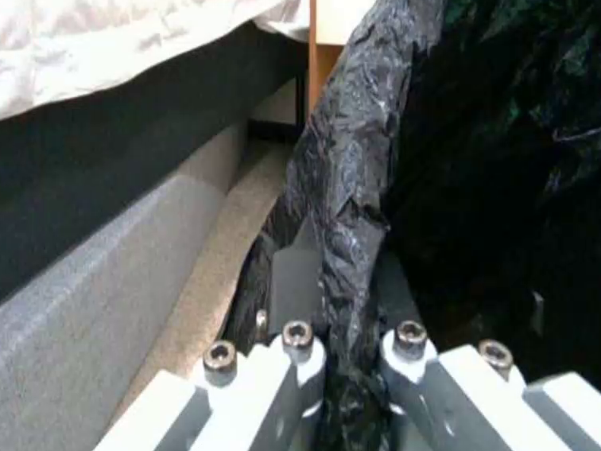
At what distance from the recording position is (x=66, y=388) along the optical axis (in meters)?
0.39

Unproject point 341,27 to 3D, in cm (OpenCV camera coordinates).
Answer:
(7.6, -27.5, 73.0)

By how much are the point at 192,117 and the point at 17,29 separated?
31.0 cm

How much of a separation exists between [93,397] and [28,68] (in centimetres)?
27.9

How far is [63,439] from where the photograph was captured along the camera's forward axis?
0.40 m

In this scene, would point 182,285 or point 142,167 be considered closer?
point 142,167

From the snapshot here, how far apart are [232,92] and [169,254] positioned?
0.24 m

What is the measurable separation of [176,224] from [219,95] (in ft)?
0.57

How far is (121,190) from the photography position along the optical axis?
1.546 ft

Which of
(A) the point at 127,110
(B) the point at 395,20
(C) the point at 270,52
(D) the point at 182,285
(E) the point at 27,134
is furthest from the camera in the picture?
(C) the point at 270,52

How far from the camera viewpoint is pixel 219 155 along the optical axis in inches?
33.35

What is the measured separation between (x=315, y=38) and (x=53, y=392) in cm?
61.1

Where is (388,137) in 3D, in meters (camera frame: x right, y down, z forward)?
(0.027, -0.021, 0.122)

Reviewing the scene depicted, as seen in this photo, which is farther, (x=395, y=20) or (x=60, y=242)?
(x=60, y=242)

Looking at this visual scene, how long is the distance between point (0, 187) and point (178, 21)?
0.23 meters

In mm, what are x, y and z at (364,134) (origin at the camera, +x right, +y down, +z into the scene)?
(20, -21, 123)

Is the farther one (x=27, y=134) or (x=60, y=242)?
(x=60, y=242)

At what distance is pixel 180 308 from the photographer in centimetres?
64.8

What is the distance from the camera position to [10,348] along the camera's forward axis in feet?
1.08

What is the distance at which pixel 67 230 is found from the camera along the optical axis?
0.40 meters

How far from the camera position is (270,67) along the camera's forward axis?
81.8 cm

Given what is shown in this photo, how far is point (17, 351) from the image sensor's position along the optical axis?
334 mm

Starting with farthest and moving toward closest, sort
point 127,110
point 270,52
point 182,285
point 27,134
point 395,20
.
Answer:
point 270,52 → point 182,285 → point 127,110 → point 27,134 → point 395,20
